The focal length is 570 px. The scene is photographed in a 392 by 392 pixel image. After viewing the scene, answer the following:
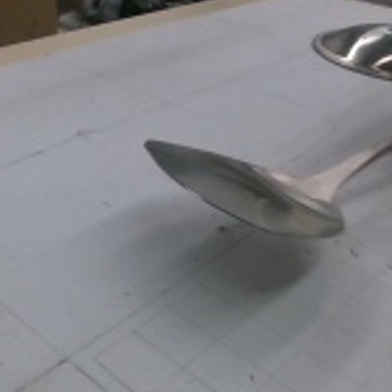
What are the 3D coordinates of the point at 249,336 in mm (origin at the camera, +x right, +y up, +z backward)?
(19, -52, -211)

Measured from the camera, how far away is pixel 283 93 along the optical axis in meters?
0.429

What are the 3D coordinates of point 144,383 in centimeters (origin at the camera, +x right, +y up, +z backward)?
(-1.7, -6.3, -18.5)

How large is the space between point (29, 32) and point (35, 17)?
2.49 inches

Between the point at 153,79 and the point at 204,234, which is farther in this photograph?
the point at 153,79

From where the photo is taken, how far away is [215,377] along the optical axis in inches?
7.55

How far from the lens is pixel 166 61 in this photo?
466mm

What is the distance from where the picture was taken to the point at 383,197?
311 mm

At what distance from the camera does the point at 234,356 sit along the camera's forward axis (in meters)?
0.201

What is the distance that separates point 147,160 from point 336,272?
123mm

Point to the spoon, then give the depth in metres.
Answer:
(251, 194), 0.225 metres

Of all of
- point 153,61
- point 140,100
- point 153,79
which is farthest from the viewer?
point 153,61

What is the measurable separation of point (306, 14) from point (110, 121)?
357 millimetres

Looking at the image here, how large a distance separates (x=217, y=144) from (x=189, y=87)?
0.089 meters

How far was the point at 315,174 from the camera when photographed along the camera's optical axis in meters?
0.326

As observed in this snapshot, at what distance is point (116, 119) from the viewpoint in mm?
363

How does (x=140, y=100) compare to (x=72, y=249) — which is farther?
(x=140, y=100)

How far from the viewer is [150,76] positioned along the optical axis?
0.432 m
